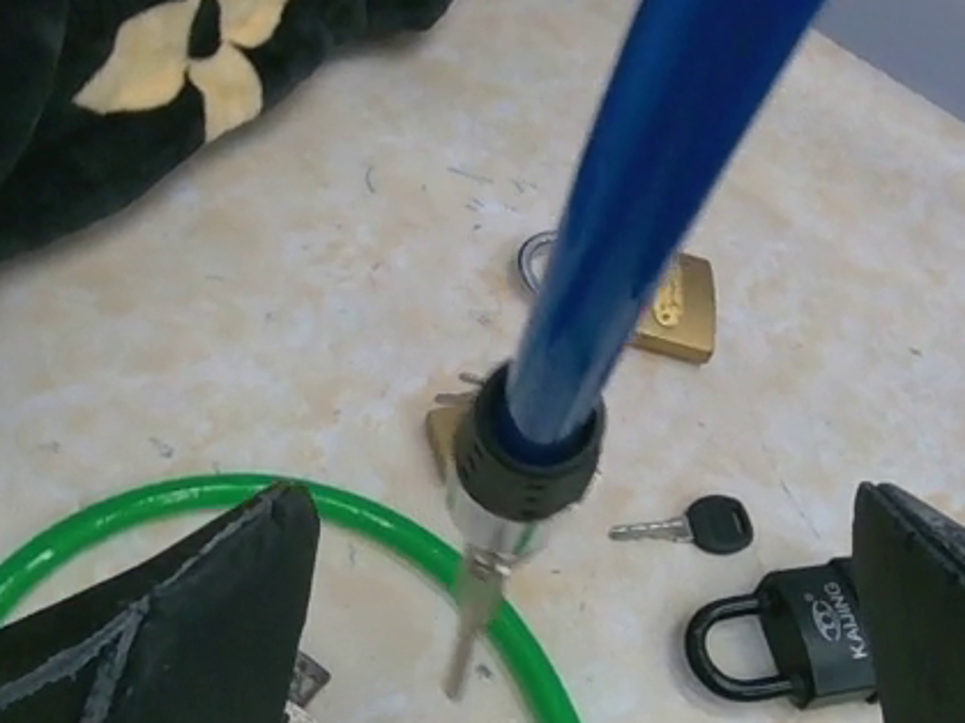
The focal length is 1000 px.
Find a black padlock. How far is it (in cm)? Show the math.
Position in the image: (800, 599)
Edges: (762, 582), (787, 696)
Size in pixels = √((787 - 762)² + (696 - 582)²) = 117 px
Real size ≈ 4.5 cm
Distance = focal length × real size / size in pixels = 1000 × 4.5 / 117 = 38.5 cm
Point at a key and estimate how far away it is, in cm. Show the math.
Position in the image: (712, 523)
Edges: (634, 524), (751, 524)
Size in pixels = 751 - 634 = 117 px
Real size ≈ 5.2 cm
Distance = focal length × real size / size in pixels = 1000 × 5.2 / 117 = 44.4 cm
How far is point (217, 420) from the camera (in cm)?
38.3
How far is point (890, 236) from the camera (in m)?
0.612
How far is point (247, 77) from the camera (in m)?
0.452
